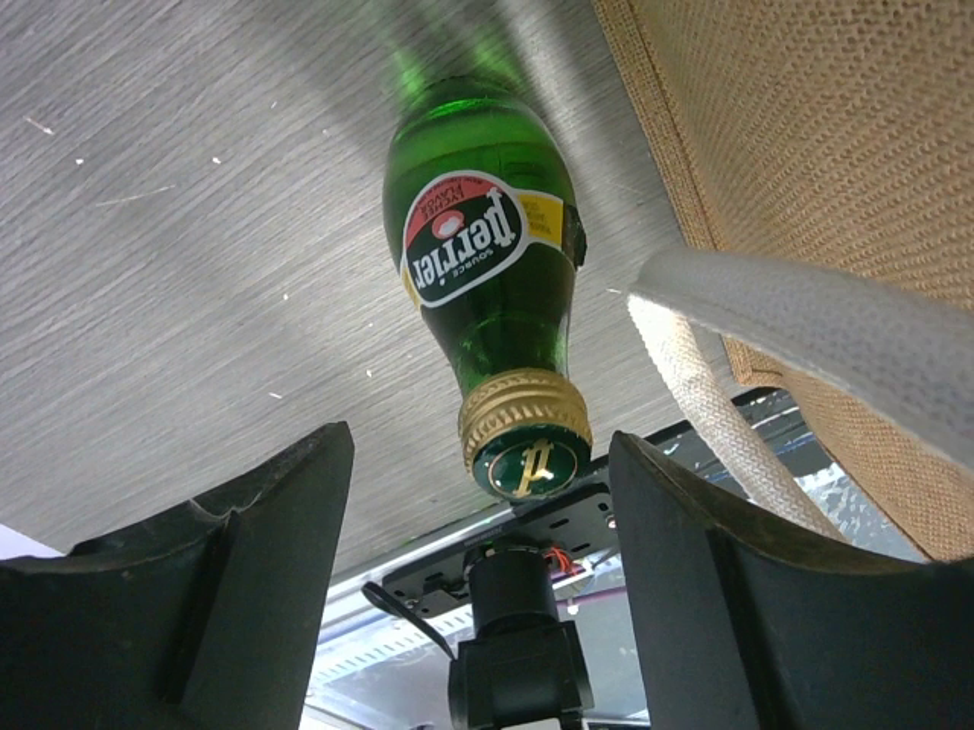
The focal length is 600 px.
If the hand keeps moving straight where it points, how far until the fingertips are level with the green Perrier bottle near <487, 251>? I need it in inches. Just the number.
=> 1.5
